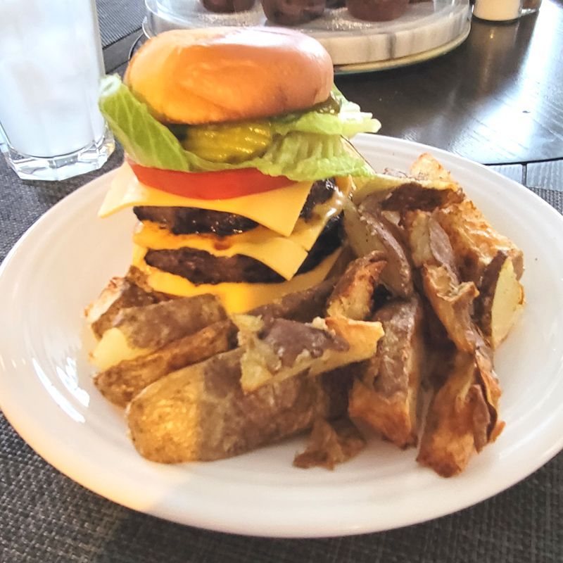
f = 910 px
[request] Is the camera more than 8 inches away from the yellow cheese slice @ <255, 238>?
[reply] yep
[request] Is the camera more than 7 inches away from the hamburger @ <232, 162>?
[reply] yep
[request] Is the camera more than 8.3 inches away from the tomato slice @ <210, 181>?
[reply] yep
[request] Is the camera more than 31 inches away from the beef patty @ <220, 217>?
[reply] nope
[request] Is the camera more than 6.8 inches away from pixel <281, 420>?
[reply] yep
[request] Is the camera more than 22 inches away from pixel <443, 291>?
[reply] nope
